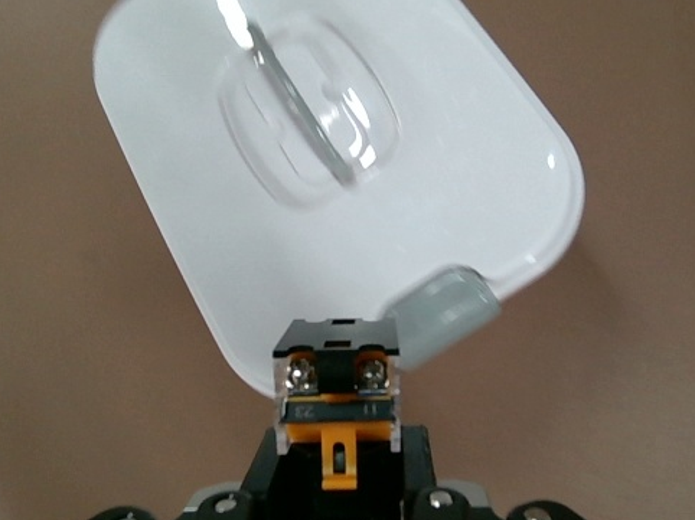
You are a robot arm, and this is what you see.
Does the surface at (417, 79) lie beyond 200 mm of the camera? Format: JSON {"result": true}
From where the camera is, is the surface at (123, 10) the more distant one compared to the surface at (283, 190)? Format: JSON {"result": true}
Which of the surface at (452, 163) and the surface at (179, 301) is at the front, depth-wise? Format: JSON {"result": "surface at (452, 163)"}
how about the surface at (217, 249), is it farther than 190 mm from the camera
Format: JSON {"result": true}
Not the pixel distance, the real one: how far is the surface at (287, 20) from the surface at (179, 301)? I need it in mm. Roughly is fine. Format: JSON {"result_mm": 262}
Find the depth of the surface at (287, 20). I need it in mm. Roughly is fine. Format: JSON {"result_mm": 367}
